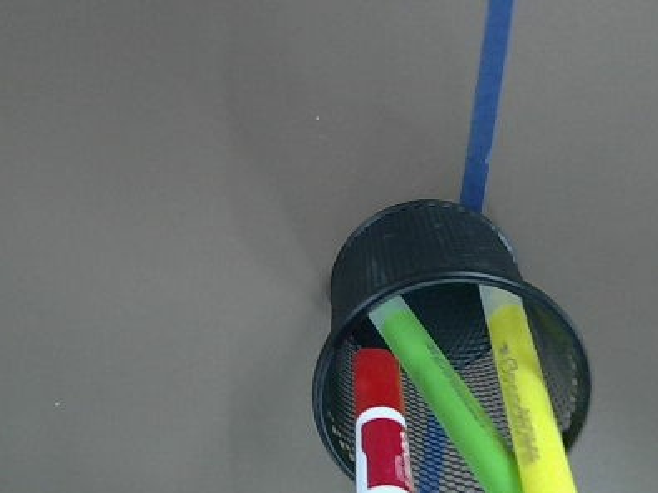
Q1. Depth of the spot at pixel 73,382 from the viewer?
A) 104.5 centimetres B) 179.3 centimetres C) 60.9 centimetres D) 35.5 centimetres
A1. D

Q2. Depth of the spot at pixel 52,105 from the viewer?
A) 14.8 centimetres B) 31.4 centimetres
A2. B

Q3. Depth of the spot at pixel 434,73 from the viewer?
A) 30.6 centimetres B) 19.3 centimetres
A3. A

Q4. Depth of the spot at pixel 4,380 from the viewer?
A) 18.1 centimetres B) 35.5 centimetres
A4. B

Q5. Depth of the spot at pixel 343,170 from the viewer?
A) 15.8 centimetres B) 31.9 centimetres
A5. B

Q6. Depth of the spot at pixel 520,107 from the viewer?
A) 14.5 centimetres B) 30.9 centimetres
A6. B

